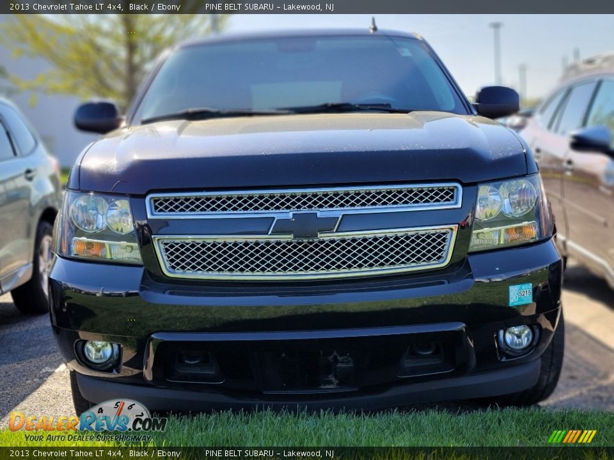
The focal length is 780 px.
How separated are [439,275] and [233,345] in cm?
82

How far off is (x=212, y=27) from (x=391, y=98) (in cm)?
1936

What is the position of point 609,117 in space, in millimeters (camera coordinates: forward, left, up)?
(6164, -2397, 889)

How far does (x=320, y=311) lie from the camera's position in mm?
2844

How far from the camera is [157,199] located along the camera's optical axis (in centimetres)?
296

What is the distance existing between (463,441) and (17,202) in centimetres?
353

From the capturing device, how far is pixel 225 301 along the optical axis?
286 centimetres

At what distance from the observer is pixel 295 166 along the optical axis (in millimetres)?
2951

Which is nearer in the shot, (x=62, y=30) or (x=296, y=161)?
(x=296, y=161)

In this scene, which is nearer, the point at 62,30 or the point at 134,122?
the point at 134,122

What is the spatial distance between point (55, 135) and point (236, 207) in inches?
1214

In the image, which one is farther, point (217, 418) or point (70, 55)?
point (70, 55)

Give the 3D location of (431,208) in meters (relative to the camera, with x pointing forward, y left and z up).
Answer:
(2.96, -0.47, 0.08)

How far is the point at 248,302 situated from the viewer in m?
2.85

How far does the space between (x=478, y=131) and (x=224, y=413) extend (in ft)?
5.18

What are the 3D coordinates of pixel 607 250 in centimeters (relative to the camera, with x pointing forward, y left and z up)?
(575, -222, -15)

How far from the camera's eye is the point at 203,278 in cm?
294

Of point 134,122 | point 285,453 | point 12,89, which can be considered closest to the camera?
point 285,453

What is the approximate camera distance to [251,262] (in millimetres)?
2928

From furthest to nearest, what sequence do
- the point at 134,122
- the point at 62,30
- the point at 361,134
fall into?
the point at 62,30
the point at 134,122
the point at 361,134

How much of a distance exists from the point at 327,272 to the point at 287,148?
52 centimetres

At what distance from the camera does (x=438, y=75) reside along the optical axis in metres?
4.39

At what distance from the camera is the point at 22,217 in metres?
5.25
